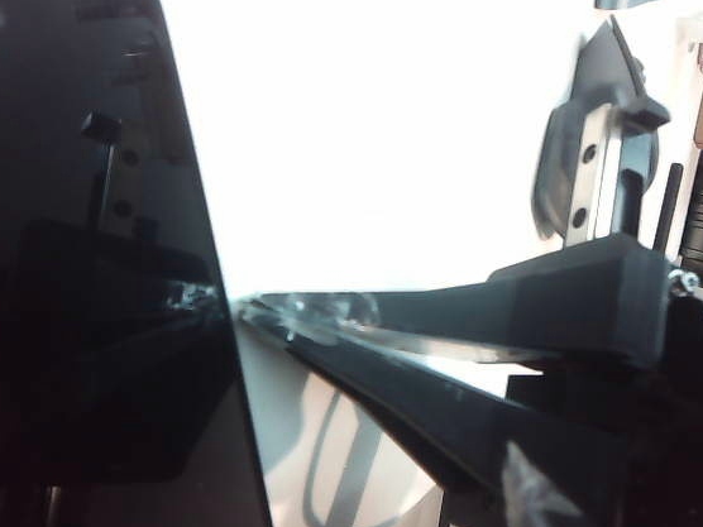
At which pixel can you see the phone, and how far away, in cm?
(67, 263), 9.1cm
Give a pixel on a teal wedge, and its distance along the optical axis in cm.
No teal wedge in view, so I can't say.
